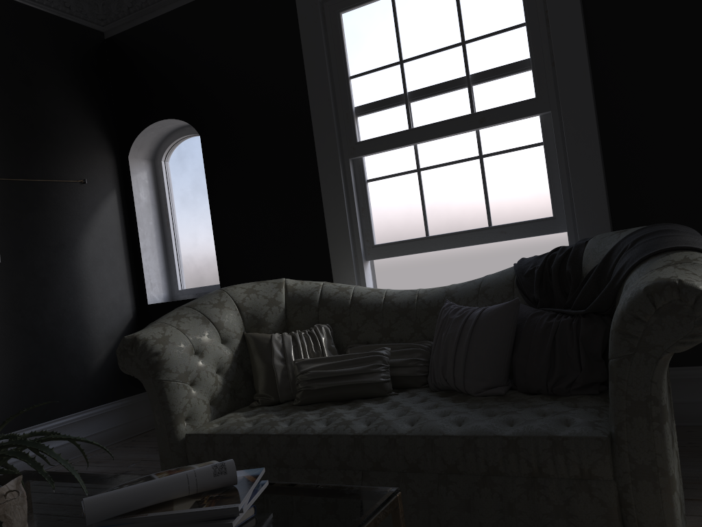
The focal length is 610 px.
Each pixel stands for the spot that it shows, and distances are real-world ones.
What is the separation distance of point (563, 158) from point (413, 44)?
4.11 ft

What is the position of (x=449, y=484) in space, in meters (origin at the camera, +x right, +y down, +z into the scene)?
(0.38, 0.82, 2.38)

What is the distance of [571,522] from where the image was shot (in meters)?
2.15

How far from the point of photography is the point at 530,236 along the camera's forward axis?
3.75 metres

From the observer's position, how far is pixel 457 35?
12.6ft

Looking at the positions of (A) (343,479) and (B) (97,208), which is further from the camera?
(B) (97,208)

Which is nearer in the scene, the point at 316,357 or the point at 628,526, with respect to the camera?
the point at 628,526

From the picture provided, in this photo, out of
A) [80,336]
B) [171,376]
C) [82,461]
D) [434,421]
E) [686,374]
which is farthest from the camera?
[80,336]

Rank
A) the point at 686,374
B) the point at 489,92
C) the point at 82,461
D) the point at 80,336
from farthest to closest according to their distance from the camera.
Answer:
the point at 80,336
the point at 82,461
the point at 489,92
the point at 686,374

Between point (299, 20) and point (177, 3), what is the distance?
1320 mm

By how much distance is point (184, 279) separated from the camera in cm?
558

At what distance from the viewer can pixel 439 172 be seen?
4.02 metres

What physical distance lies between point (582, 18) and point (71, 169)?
154 inches

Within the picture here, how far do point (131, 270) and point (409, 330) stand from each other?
2.98 meters

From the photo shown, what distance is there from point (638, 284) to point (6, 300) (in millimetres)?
4090

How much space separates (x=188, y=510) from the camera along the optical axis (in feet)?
4.20

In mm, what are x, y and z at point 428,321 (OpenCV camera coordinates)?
(433, 257, 3414)

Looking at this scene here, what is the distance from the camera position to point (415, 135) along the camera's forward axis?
4.00 metres

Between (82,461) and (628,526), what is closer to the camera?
(628,526)

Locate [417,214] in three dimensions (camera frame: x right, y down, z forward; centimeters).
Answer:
(45, -41, 411)

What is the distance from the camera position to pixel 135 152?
5392mm

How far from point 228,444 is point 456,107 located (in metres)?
2.47

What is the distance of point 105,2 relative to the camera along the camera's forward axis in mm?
5272
